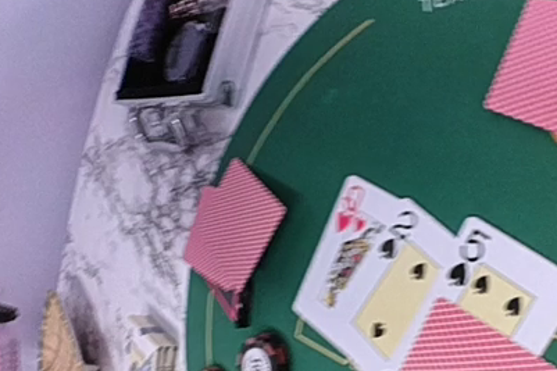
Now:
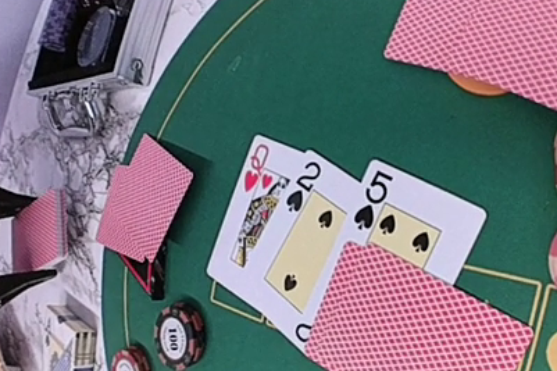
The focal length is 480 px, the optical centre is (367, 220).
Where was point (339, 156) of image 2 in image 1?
[436, 208]
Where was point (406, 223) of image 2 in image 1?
[500, 285]
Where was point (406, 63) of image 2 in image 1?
[507, 116]
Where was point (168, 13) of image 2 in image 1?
[259, 33]
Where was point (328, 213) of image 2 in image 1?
[421, 265]
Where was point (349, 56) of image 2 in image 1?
[449, 101]
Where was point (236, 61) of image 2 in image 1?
[331, 94]
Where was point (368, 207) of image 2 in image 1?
[462, 265]
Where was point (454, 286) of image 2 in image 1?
[541, 354]
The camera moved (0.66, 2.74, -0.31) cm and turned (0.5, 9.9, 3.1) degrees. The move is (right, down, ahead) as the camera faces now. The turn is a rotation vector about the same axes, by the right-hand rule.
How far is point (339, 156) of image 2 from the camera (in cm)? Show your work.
Same point in image 1: (436, 208)
Lens distortion: small
Without the rotation = (436, 208) rotated by (-0.5, -9.9, -3.1) degrees = (352, 211)
Parallax in y = 211 - 156 = 55 px
Pixels from centre = 211 - 220 = -9 px
Depth = (focal length * move down - pixels from centre * move ahead) / parallax = (480 * 2.74 - (-9) * (-0.31)) / 55 = (1315.2 - 2.79) / 55 = 1312.41 / 55 = 23.9 cm
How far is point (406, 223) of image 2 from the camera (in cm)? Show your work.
Same point in image 1: (500, 285)
Lens distortion: small
Without the rotation = (500, 285) rotated by (-0.5, -9.9, -3.1) degrees = (417, 282)
Parallax in y = 282 - 223 = 59 px
Pixels from centre = 282 - 220 = 62 px
Depth = (focal length * move down - pixels from centre * move ahead) / parallax = (480 * 2.74 - 62 * (-0.31)) / 59 = (1315.2 - (-19.22)) / 59 = 1334.42 / 59 = 22.6 cm
